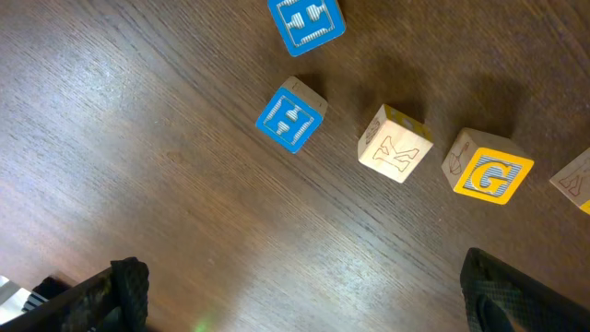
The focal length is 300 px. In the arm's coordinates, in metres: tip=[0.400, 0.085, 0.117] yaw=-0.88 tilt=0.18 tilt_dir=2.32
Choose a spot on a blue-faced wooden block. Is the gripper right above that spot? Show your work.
Blue-faced wooden block: pixel (291, 118)
Going straight down, the gripper lands at: (328, 135)
Offset right in the image ≈ -0.019 m
Offset up in the image ≈ 0.021 m
Image right, in the arm's axes = (cos(yaw), sin(yaw)) = (cos(-0.88), sin(-0.88)) = (0.637, -0.771)
Image up, in the arm's axes = (-sin(yaw), cos(yaw)) = (0.771, 0.637)
Move = offset right × image right + offset up × image up = -0.019 × (0.637, -0.771) + 0.021 × (0.771, 0.637) = (0.004, 0.028) m
Goal = tip + move = (0.400, 0.085) + (0.004, 0.028) = (0.404, 0.113) m
Distance to move = √(0.004² + 0.028²) = 0.028 m
Lined up (within 0.02 m)? 0.028 ≥ 0.02, so no
